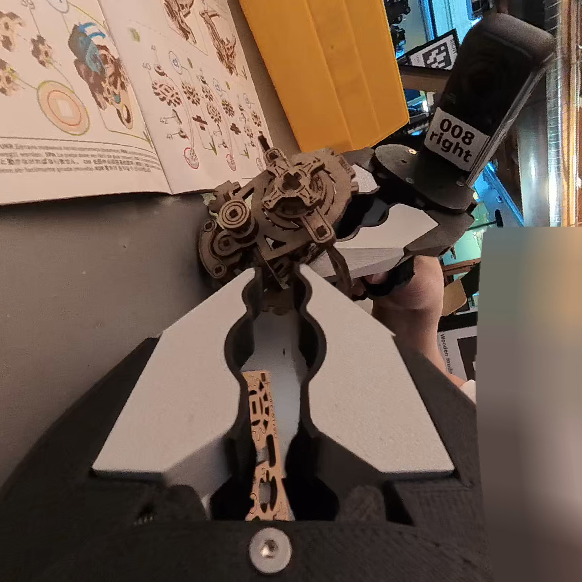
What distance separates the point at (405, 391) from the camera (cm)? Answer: 7.9cm from the camera.
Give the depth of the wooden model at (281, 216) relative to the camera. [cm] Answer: I'd estimate 14.7cm.
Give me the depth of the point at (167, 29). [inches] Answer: Close to 6.9in.
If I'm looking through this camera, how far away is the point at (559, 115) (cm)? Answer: Estimated at 488.2cm.
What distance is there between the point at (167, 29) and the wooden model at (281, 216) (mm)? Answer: ~115mm
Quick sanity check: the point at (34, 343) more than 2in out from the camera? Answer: Yes
